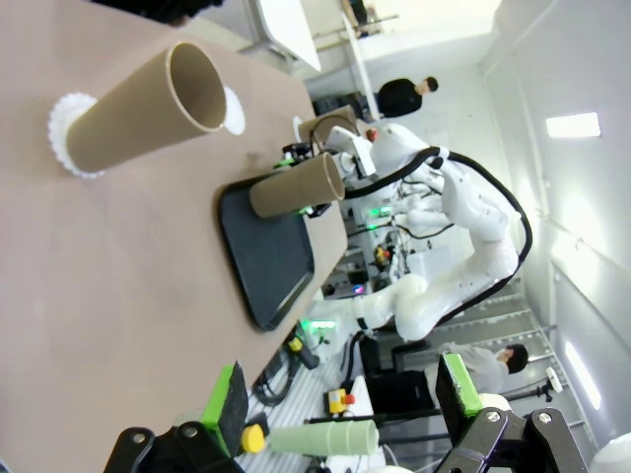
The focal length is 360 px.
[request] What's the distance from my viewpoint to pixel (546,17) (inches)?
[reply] Around 92.6 in
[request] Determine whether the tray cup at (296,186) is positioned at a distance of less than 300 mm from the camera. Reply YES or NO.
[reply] NO
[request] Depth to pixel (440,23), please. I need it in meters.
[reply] Around 3.447 m
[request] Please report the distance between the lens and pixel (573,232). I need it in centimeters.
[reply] Around 313.8 cm
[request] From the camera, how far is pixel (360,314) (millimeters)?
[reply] Around 1115 mm
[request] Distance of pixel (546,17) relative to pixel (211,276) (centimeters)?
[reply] Around 365.0 cm
